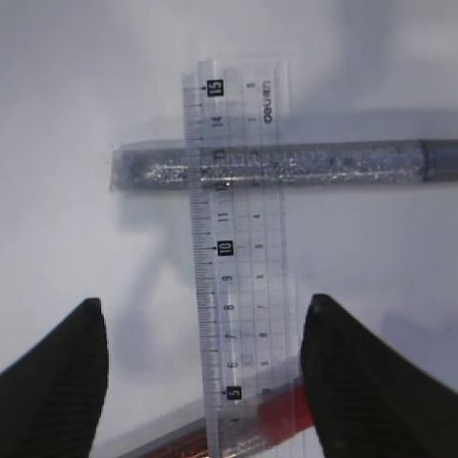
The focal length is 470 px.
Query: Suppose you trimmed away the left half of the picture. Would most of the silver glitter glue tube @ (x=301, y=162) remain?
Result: yes
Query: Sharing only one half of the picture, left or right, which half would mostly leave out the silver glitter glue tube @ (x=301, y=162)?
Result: left
